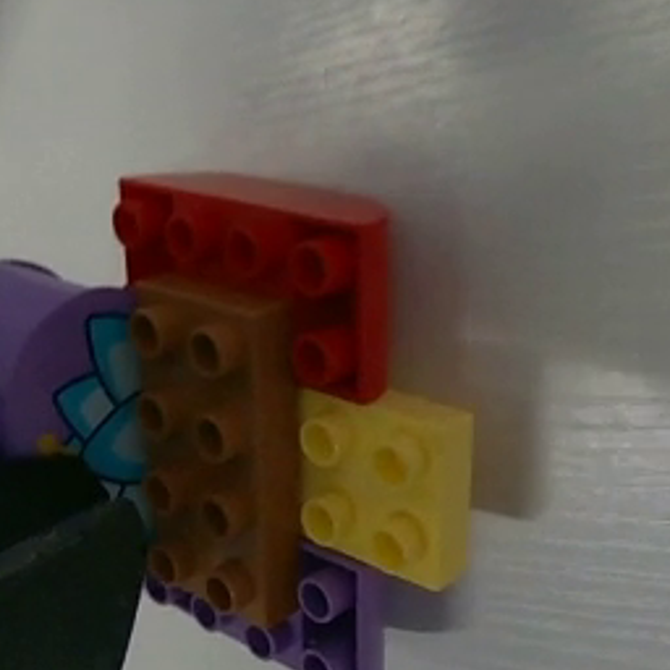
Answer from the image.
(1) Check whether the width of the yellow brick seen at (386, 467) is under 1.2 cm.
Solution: No
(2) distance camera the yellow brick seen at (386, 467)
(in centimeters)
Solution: Approx. 17.7 cm
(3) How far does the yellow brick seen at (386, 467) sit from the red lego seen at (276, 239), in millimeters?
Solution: Approx. 42 mm
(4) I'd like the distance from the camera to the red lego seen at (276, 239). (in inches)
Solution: Approx. 6.7 in
